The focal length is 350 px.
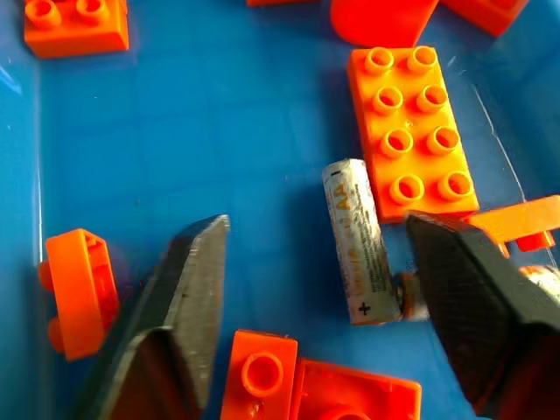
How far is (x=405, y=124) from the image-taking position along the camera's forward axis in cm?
11.4

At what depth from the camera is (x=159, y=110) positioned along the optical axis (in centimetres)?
11.9

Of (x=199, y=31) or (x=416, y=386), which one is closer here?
(x=416, y=386)

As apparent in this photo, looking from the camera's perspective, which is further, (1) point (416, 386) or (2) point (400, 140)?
(2) point (400, 140)

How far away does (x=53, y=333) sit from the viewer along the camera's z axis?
3.38 inches

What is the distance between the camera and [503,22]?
0.443 feet

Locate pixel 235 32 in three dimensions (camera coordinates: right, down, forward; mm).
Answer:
(-16, -69, 134)

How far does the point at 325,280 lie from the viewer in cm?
10.7

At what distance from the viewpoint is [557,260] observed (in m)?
0.111

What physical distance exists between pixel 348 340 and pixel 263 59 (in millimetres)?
103

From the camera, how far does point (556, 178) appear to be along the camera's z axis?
11.8 cm

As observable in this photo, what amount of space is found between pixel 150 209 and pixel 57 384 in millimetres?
54

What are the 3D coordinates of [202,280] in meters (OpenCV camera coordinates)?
(-0.017, 0.016, 0.079)

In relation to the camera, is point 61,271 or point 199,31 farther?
point 199,31

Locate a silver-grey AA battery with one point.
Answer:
(358, 241)

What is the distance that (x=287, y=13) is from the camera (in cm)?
13.8

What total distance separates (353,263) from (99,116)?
98 millimetres
